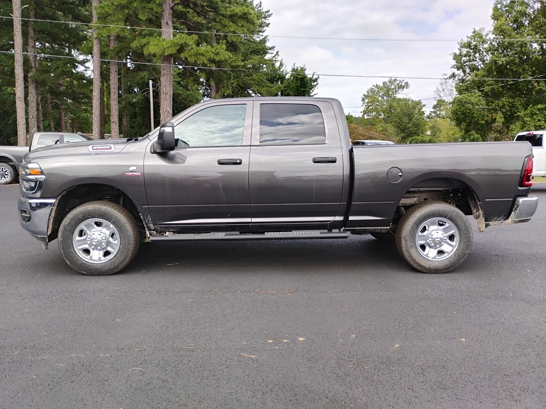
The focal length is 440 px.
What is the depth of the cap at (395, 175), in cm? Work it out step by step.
Edges: (394, 166), (394, 183)
True size: about 18.0 cm
Size in the image = 183 - 166 = 17 px
Distance from the camera = focal length * true size / size in the image = 440 * 18.0 / 17 = 465.9 cm
